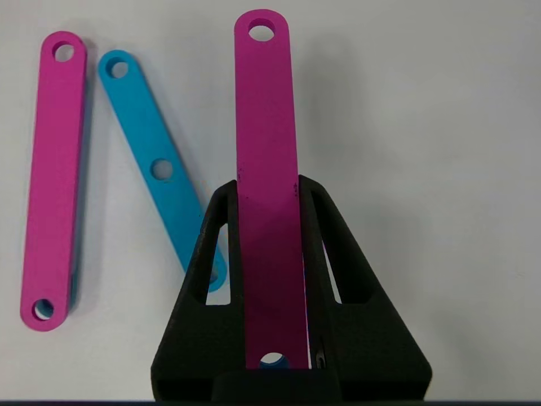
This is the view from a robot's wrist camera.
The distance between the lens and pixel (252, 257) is 12.3 cm.
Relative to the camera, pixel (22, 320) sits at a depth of 14.5 cm.
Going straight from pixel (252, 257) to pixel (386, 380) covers 6.0 cm.
